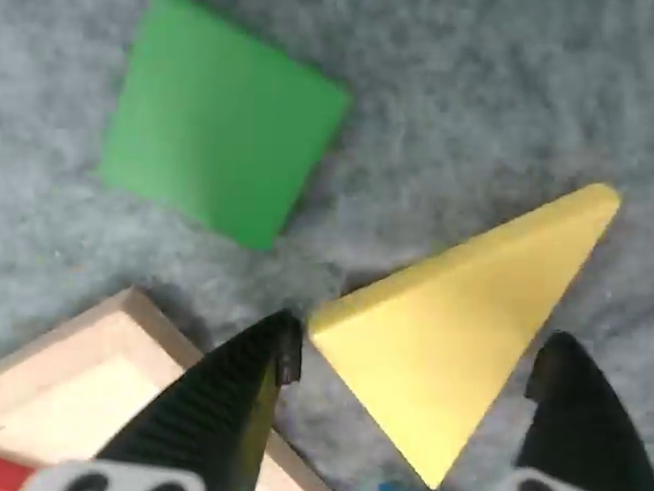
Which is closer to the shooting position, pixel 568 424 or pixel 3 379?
pixel 568 424

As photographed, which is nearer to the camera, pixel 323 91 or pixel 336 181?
pixel 323 91

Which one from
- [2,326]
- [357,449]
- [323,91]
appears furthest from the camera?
[357,449]

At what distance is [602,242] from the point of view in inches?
4.46

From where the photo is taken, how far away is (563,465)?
78mm

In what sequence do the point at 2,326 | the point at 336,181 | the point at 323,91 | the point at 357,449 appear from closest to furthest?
the point at 323,91 → the point at 336,181 → the point at 2,326 → the point at 357,449

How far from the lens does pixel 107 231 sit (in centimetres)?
11.3

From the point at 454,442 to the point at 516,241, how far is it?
0.195 feet

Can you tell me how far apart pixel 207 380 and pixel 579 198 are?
8.4 centimetres

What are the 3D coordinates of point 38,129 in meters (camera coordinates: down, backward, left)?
(-0.024, -0.101, 0.061)

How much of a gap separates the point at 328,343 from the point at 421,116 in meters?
0.055

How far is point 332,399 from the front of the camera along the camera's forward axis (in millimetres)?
141

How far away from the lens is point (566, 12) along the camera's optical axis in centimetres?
8.8

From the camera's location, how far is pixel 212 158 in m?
0.092

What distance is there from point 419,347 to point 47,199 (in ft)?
0.300

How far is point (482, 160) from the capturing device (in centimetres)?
10.3

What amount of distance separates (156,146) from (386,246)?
0.056m

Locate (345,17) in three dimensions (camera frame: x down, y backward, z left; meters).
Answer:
(-0.042, -0.089, -0.003)

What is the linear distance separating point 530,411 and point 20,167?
14.8 cm

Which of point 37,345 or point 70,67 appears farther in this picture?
point 37,345

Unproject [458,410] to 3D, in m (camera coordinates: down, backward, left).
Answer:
(0.041, -0.121, -0.033)

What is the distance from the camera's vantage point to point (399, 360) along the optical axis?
11.4cm

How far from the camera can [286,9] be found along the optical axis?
88mm
